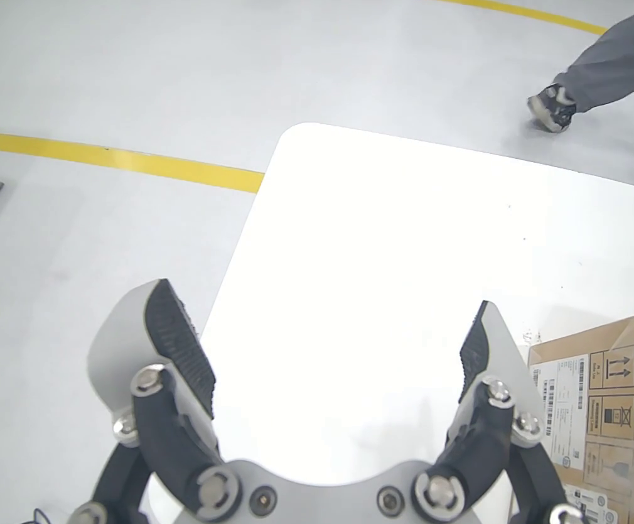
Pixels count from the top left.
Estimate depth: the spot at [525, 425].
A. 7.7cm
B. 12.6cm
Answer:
A
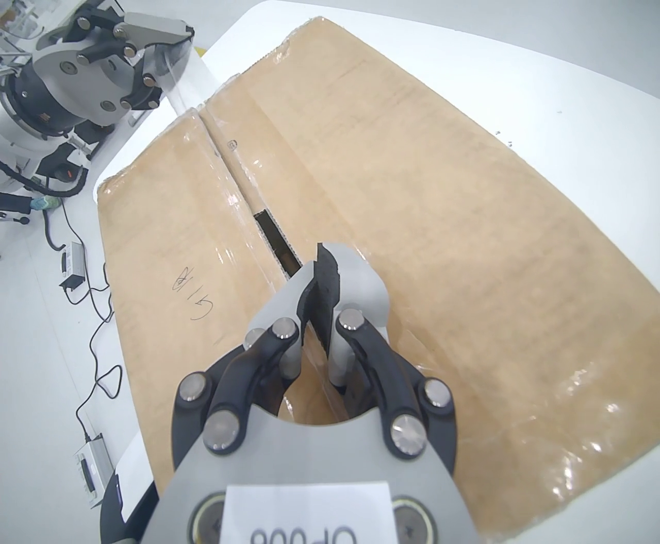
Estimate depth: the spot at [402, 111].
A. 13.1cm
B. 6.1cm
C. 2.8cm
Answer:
A
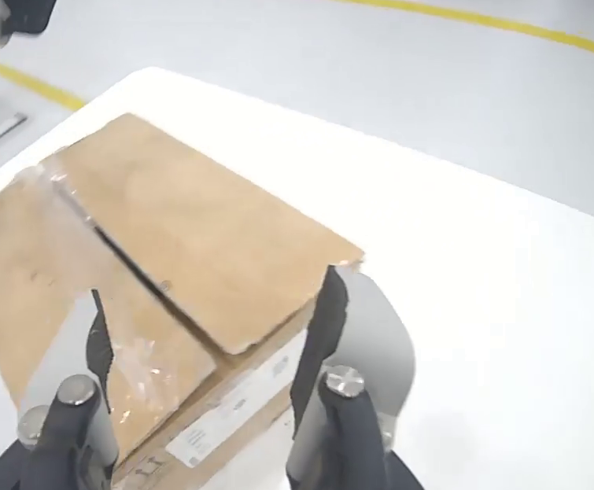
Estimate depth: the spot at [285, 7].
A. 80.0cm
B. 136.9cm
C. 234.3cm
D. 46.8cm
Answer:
C
